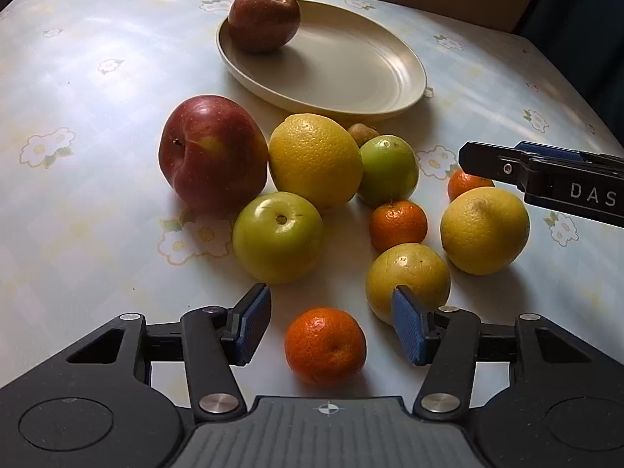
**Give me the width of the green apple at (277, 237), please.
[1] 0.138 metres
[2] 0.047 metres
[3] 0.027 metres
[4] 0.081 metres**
2

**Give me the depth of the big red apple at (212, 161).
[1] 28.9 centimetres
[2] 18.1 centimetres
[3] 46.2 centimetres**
2

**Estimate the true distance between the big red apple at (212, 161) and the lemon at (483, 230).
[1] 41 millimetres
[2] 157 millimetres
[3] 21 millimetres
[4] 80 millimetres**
2

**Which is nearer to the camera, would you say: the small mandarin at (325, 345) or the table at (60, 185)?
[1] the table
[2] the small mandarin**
2

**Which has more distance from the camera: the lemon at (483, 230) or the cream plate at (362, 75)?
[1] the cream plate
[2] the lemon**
1

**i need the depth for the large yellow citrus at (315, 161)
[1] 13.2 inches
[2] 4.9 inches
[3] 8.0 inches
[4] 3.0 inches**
3

